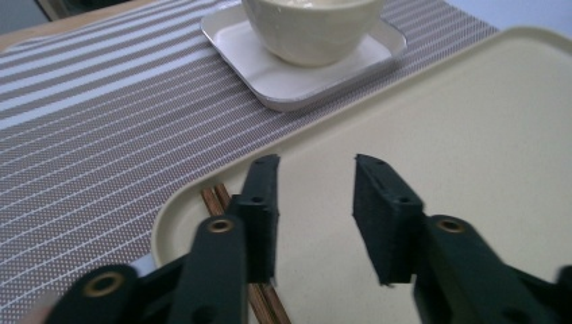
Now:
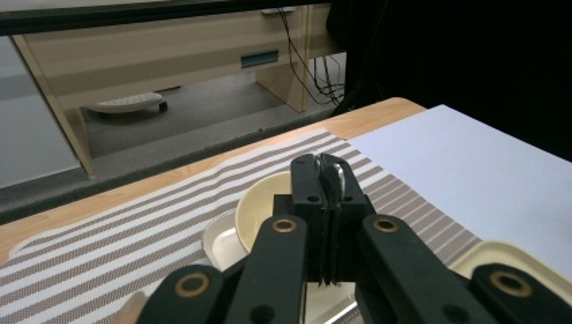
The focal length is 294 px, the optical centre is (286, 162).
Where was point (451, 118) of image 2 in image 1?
out of view
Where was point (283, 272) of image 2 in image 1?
on the gripper
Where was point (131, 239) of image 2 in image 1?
[124, 38]
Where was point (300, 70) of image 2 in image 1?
out of view
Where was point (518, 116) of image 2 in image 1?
out of view
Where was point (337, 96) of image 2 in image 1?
out of view
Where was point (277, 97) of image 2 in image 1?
out of view
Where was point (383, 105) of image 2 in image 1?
out of view
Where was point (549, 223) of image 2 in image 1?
out of view
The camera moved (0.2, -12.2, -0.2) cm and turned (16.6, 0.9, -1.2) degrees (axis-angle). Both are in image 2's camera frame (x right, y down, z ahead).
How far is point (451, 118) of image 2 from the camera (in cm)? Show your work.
Match in image 1: out of view, so can't triangulate
Estimated depth ≈ 54.6 cm
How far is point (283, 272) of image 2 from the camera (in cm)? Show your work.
Match in image 1: it moves with the camera, so can't triangulate
Estimated depth ≈ 5.7 cm
